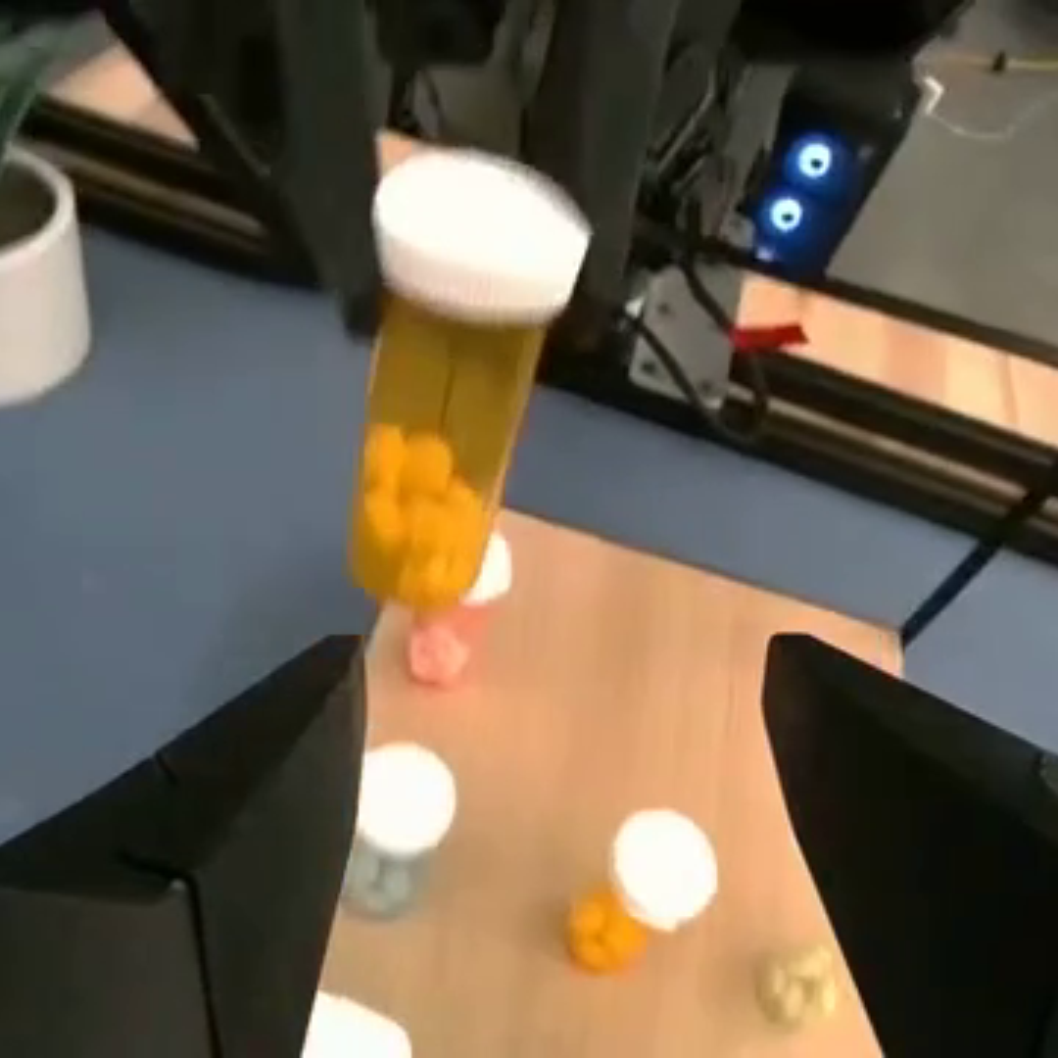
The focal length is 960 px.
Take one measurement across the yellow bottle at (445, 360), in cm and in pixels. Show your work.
Actual size ≈ 6.6 cm
Endpoints: (386, 601), (496, 159)
Size in the image = √((496 - 386)² + (601 - 159)²) = 455 px
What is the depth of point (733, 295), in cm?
54.7
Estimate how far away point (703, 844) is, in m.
0.237
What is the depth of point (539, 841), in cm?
29.3
